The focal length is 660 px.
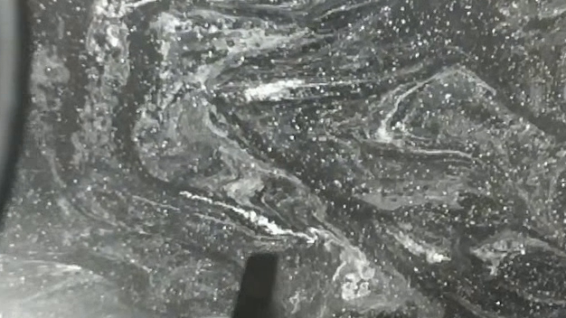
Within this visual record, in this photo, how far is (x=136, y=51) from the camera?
40.4 centimetres

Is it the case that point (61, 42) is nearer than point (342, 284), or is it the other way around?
point (61, 42)

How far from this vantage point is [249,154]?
41.6cm

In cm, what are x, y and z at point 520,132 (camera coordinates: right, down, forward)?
(14.9, -1.7, 41.0)

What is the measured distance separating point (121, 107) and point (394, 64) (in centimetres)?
16.7

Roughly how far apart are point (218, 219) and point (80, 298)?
4.08 inches

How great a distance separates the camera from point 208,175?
419 mm

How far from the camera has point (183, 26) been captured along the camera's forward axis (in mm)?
400

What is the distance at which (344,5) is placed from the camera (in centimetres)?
39.5

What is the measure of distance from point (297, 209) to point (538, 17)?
0.19 metres

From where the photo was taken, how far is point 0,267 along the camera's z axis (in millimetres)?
430

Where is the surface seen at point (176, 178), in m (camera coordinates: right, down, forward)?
(-0.066, 0.013, 0.420)

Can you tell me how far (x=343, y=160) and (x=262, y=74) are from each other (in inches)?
2.85

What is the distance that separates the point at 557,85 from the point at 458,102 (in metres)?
0.06

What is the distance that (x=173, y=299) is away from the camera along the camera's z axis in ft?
1.43

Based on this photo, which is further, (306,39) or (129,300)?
(129,300)

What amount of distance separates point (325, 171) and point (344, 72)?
0.06 metres

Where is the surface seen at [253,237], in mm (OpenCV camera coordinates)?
(-19, 51, 427)

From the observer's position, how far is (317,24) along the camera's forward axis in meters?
0.40

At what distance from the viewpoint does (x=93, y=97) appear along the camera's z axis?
0.41 meters
